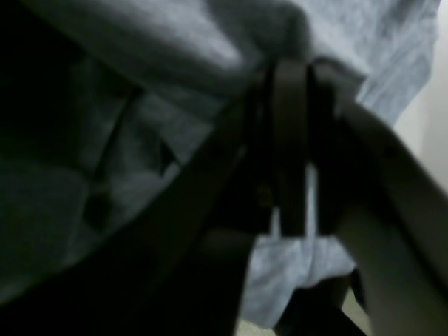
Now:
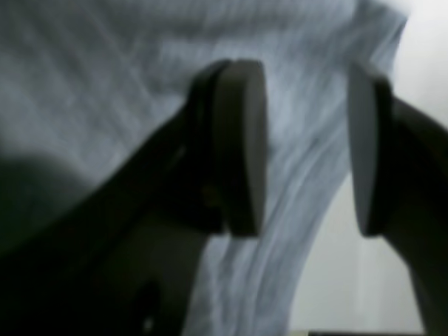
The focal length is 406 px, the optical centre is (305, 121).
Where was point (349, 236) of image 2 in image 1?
hidden
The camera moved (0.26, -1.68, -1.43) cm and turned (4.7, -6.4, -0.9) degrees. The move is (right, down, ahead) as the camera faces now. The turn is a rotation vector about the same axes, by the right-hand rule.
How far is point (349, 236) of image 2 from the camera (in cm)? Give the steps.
Same point in image 1: hidden, so can't triangulate
Depth ≈ 23.8 cm
